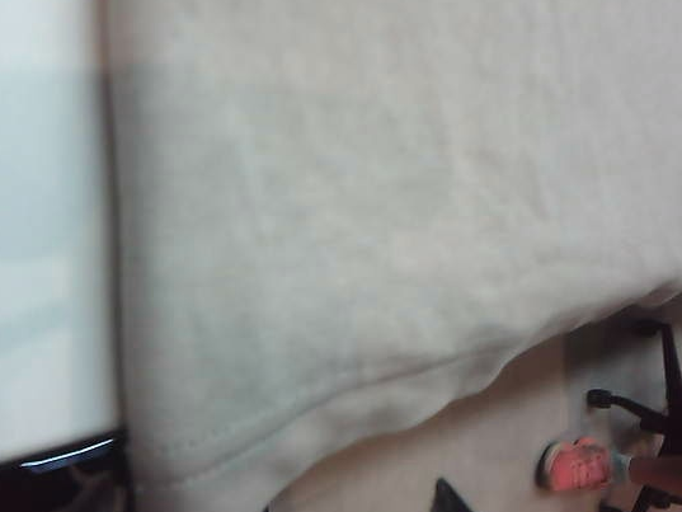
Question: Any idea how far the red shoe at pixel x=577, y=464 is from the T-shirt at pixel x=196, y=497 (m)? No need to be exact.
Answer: 1.67 meters

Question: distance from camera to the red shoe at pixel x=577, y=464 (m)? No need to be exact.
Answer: 1.54 meters

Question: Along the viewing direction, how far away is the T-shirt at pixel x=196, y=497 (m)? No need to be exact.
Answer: 0.08 meters

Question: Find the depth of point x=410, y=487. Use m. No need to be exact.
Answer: 1.17 meters

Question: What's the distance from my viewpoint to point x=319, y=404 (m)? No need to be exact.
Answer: 0.11 meters

